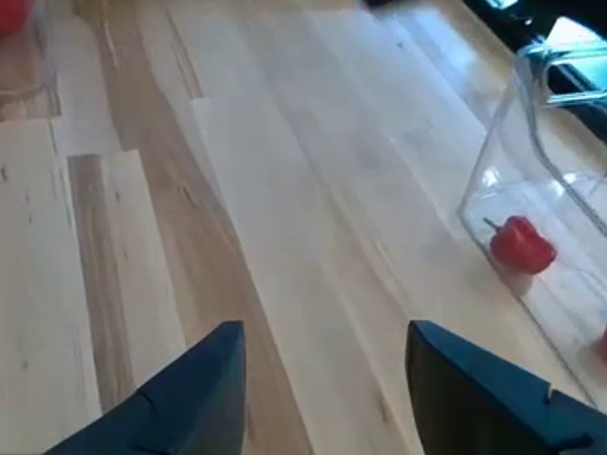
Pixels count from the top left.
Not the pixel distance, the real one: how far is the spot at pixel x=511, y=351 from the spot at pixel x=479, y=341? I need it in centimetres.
1.9
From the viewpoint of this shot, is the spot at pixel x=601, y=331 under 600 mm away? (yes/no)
yes
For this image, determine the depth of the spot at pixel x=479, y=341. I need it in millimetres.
305
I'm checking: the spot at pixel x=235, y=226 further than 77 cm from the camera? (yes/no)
no
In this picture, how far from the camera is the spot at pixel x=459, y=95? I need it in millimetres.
467
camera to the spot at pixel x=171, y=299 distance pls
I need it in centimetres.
28.5
